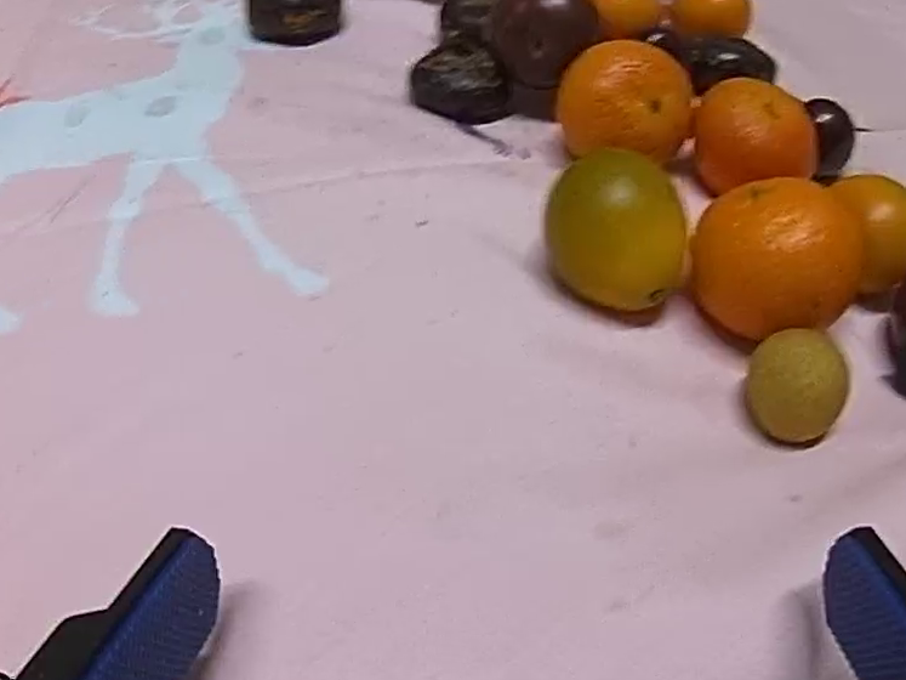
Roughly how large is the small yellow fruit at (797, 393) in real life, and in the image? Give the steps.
True span: about 2.6 cm
Edge pixels: (797, 329), (797, 443)
Span in the image = 443 - 329 = 114 px
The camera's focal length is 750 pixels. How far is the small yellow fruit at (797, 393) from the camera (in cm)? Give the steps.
Distance = focal length * true span / span in the image = 750 * 2.6 / 114 = 17.1 cm
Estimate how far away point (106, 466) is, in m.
0.14
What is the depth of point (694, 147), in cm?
22.9
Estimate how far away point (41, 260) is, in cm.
18.1
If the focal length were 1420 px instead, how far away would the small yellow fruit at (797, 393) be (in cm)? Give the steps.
Distance = focal length * true span / span in the image = 1420 * 2.6 / 114 = 32.4 cm
